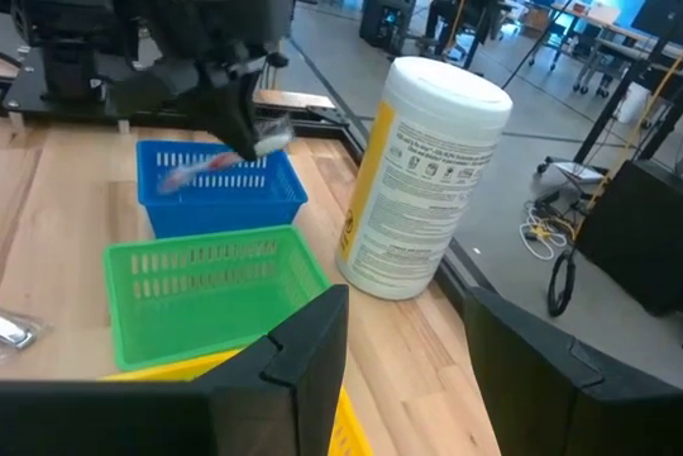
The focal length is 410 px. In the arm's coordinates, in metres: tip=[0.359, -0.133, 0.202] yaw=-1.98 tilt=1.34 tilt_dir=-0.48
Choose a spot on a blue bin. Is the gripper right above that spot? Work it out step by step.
Blue bin: at (221, 190)
Going straight down, the gripper lands: below the picture
Offset right in the picture ≈ -0.141 m
Offset up in the picture ≈ 0.341 m
Picture right, in the arm's axes = (cos(yaw), sin(yaw)) = (cos(-1.98), sin(-1.98)) = (-0.398, -0.917)
Picture up, in the arm's axes = (-sin(yaw), cos(yaw)) = (0.917, -0.398)
Move = offset right * picture right + offset up * picture up = -0.141 * (-0.398, -0.917) + 0.341 * (0.917, -0.398) = (0.369, -0.006) m
Goal = tip + move = (0.359, -0.133) + (0.369, -0.006) = (0.728, -0.139) m
Distance to move = sqrt(0.369^2 + (-0.006)^2) = 0.369 m
Lined up (within 0.02 m)? 0.369 >= 0.02, so no
